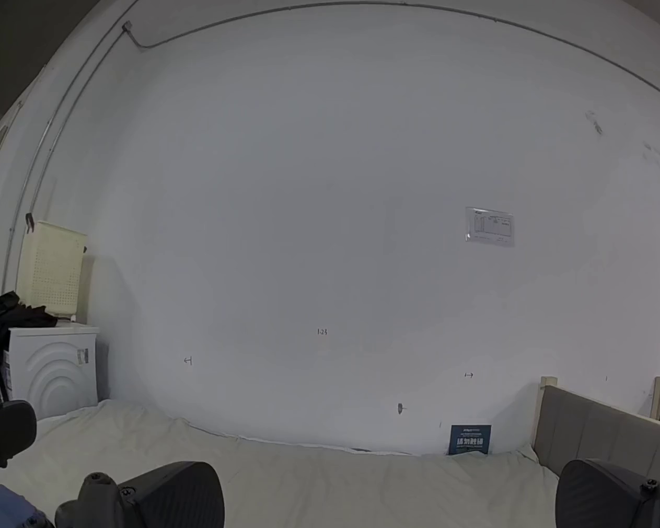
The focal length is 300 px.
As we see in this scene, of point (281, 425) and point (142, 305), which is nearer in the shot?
point (281, 425)

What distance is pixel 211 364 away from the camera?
4.091ft

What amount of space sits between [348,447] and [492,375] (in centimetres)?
67.8

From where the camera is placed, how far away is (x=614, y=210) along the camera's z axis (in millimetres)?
1056

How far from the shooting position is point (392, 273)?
3.894ft

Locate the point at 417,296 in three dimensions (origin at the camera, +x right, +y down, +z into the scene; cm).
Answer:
(34.8, 12.5, 114.9)

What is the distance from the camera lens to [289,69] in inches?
60.35

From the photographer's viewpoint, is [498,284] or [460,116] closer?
[498,284]

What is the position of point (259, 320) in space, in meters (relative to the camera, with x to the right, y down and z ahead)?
(-0.304, 0.232, 1.246)

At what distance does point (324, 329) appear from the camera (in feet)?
3.893

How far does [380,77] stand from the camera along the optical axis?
1417 millimetres

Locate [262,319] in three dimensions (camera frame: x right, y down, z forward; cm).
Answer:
(-29.2, 22.7, 124.4)

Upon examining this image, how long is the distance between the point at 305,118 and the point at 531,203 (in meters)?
1.169

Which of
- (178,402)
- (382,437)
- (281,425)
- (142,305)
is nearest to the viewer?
(382,437)

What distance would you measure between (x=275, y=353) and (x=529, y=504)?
107.7 cm

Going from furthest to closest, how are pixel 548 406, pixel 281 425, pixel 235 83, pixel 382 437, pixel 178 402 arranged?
1. pixel 235 83
2. pixel 178 402
3. pixel 281 425
4. pixel 382 437
5. pixel 548 406

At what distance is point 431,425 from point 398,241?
2.551 feet

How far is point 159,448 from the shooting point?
808mm

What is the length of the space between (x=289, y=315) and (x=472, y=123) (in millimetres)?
1255

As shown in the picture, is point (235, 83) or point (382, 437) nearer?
point (382, 437)

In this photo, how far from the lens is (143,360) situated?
1.328m

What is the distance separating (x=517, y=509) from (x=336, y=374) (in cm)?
82.6

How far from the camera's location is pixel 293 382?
1.162 meters
